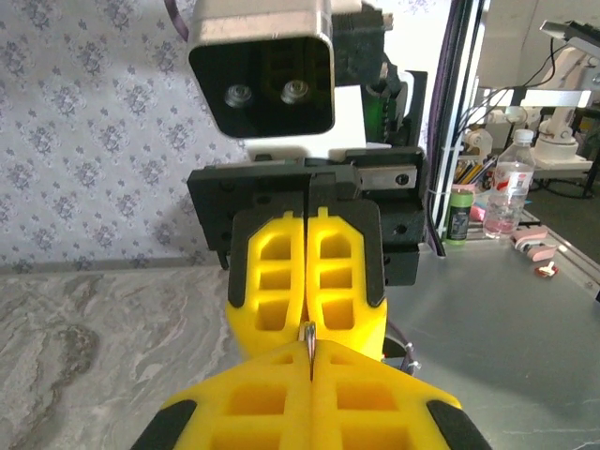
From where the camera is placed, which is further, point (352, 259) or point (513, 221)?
point (513, 221)

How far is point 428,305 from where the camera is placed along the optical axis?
0.604 metres

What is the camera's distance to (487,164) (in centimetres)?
74.9

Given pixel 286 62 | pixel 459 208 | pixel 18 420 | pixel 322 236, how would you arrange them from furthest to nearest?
pixel 459 208 → pixel 18 420 → pixel 322 236 → pixel 286 62

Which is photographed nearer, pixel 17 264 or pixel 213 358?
pixel 213 358

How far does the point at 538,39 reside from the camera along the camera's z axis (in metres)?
3.555

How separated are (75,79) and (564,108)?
1.245 meters

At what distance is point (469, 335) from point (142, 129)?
630 mm

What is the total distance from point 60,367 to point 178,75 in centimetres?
46.8

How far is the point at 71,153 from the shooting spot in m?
0.647

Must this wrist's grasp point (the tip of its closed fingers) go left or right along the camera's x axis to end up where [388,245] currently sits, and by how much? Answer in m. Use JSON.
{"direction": "right", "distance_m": 0.038}

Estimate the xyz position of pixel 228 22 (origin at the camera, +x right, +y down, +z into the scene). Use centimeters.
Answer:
(-2.1, -5.7, 10.2)

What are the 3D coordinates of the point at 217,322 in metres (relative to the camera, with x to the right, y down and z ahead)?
(-0.134, 0.149, 0.567)

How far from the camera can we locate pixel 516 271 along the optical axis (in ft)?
2.253

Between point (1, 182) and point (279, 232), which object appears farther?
point (1, 182)

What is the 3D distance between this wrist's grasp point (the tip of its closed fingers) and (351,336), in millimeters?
23

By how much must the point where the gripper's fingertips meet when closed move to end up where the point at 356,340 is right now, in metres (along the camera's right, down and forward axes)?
(0.014, 0.000, 0.018)

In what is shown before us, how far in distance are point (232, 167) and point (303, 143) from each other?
4.3cm

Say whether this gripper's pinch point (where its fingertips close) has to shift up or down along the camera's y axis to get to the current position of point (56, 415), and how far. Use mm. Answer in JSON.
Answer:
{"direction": "down", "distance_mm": 188}

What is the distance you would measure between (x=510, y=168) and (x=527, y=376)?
41.4 centimetres

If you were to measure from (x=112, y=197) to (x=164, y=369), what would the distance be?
14.45 inches

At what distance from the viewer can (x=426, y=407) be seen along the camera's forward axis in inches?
2.42

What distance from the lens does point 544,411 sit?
1.433 feet

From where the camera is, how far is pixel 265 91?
0.118m

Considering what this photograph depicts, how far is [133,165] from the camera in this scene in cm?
66.8

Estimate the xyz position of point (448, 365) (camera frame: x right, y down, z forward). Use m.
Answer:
(0.196, 0.190, 0.497)

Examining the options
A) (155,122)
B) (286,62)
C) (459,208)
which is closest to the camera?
(286,62)
